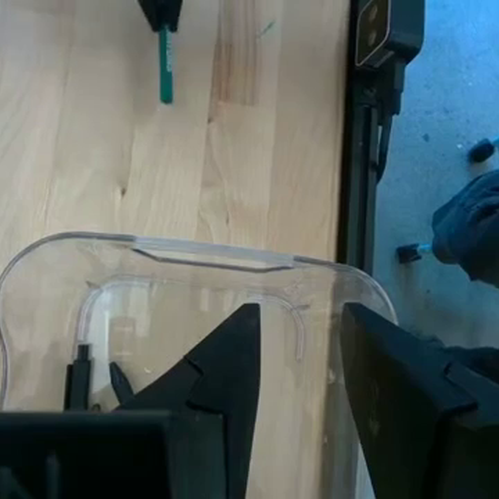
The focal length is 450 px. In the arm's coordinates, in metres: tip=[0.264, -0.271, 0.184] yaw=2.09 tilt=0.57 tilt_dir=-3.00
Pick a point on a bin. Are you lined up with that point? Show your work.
Bin: pixel (175, 297)
Where the gripper would land: (208, 333)
Error right in the image: about -0.022 m
Error up in the image: about 0.023 m
Image right, in the arm's axes = (cos(yaw), sin(yaw)) = (cos(2.09), sin(2.09)) = (-0.496, 0.868)
Image up, in the arm's axes = (-sin(yaw), cos(yaw)) = (-0.868, -0.496)
Move = error right * image right + error up * image up = -0.022 * (-0.496, 0.868) + 0.023 * (-0.868, -0.496) = (-0.009, -0.031) m
New position = tip + move = (0.264, -0.271) + (-0.009, -0.031) = (0.255, -0.302) m
Distance to move = sqrt((-0.009)^2 + (-0.031)^2) = 0.032 m
Lined up (within 0.02 m)? 0.032 >= 0.02, so no
